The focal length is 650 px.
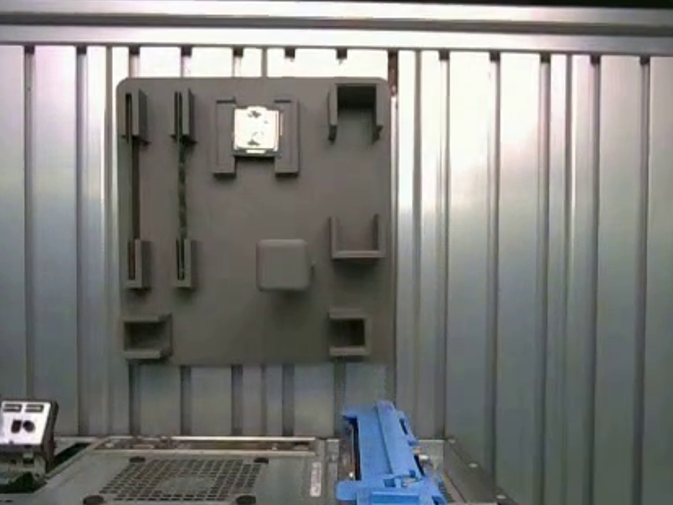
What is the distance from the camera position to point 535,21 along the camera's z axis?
51.2cm

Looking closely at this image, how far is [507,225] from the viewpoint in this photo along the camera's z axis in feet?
1.652

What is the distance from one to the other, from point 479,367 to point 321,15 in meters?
0.297

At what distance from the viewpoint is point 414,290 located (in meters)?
0.500

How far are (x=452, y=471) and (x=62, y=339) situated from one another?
1.013 feet

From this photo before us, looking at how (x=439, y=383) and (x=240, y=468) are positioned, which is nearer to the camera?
(x=240, y=468)

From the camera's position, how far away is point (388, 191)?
497 millimetres

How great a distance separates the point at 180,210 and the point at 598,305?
0.329 m

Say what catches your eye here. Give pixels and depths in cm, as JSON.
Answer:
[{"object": "grey parts board", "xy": [259, 223], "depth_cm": 49.1}]

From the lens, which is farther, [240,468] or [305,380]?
[305,380]

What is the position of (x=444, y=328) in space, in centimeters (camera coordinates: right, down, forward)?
(8.4, 5.9, 49.8)

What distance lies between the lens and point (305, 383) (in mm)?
493

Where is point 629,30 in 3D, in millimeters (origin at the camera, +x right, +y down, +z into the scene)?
(230, -173, 515)

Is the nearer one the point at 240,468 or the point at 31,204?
the point at 240,468

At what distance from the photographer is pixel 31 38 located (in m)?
0.506

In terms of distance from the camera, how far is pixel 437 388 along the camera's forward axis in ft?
1.621

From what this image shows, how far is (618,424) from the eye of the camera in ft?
1.621

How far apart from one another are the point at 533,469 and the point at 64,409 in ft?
1.212
